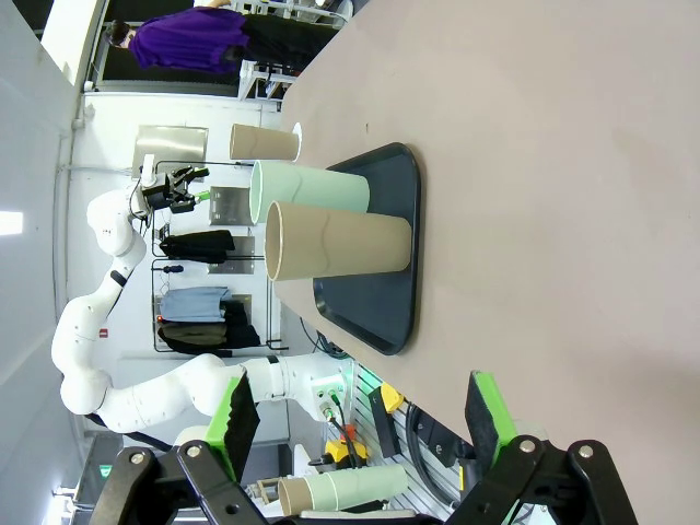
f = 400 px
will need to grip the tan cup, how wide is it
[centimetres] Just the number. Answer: 7.0
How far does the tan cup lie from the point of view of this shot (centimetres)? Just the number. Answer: 40.8
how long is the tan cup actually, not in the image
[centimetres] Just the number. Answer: 16.8
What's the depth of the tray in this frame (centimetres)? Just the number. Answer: 51.8
